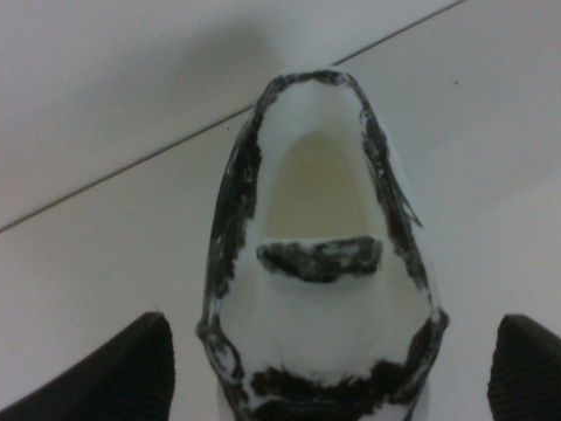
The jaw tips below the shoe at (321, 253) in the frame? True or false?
True.
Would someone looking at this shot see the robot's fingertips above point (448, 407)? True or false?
True.
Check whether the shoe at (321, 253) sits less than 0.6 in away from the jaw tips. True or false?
False.
